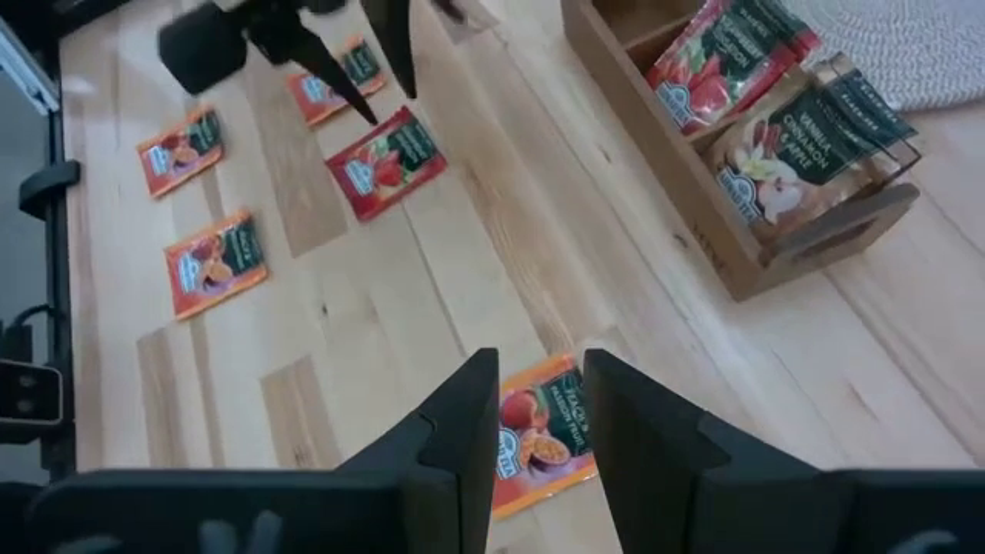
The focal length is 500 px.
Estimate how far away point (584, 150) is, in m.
0.34
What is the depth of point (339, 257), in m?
0.35
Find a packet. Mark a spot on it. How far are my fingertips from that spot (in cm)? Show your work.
Where the fingertips would meet: at (542, 365), depth ≈ 10.9 cm
Packet: at (545, 460), depth ≈ 26.6 cm
Forward = object depth − fingertip depth = 26.6 − 10.9 = 15.7 cm
Right of the fingertips ≈ 1.7 cm
Down from the fingertips ≈ 7.8 cm
Straight-line distance = √(forward² + right² + down²) = √(15.7² + 1.7² + 7.8²) = 17.6 cm
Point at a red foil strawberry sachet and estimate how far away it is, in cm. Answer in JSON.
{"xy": [744, 40], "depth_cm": 26.7}
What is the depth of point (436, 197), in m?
0.35
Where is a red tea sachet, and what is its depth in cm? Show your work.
Pixel: (391, 162)
Edge pixels: (343, 192), (428, 135)
Size in pixels = √((428 − 343)² + (192 − 135)²) = 102 px
Physical size ≈ 7.4 cm
Distance = focal length × physical size / size in pixels = 500 × 7.4 / 102 = 36.3 cm
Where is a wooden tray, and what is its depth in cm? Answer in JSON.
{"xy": [617, 62], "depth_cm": 30.1}
